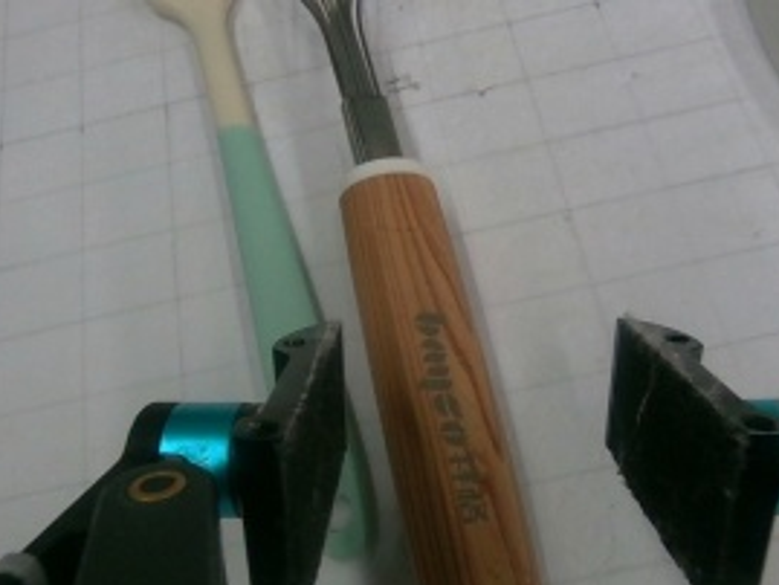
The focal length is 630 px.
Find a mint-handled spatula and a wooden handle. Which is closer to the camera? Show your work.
Mint-handled spatula: at (285, 311), depth ≈ 14.2 cm
Wooden handle: at (453, 479), depth ≈ 11.1 cm
Depths: 11.1 < 14.2
Closer: wooden handle
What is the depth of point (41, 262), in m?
0.159
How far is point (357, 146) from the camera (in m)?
0.149
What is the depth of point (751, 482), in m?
0.069
